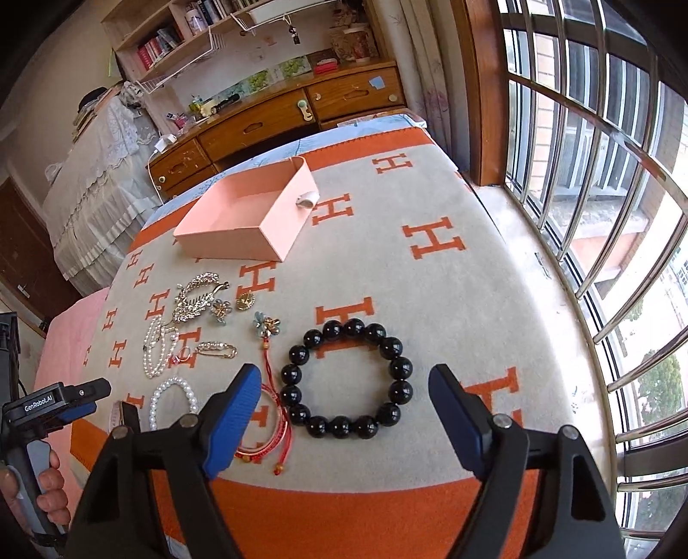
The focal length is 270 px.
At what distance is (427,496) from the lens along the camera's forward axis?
11.4 centimetres

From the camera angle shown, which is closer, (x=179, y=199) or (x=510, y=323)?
(x=510, y=323)

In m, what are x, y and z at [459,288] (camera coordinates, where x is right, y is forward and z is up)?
(0.086, 0.185, 0.006)

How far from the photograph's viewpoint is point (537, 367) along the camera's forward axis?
5.28 inches

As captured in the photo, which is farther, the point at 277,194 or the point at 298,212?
the point at 277,194

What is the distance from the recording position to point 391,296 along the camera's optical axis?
19.8 cm

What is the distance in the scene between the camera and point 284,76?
3.334ft

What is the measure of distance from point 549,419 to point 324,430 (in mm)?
144

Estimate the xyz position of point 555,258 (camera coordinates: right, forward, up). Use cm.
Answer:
(54.0, 50.9, 9.8)

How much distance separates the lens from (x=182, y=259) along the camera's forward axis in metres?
0.329

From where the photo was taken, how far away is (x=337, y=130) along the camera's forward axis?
43.4cm

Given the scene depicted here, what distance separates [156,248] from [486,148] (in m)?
0.899

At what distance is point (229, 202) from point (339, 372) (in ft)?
1.061

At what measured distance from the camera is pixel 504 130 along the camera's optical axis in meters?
0.563

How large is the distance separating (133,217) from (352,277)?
138.3 cm

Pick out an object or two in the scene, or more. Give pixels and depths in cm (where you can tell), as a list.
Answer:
- wooden dresser (258, 124): 81.7 cm
- red cord bracelet (267, 425)
- gold pin (217, 348): 21.6 cm
- pink open box (245, 219): 32.2 cm
- black bead bracelet (346, 382)
- barred window (602, 215)

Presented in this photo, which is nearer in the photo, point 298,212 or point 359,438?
point 359,438

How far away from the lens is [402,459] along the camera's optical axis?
0.433 feet
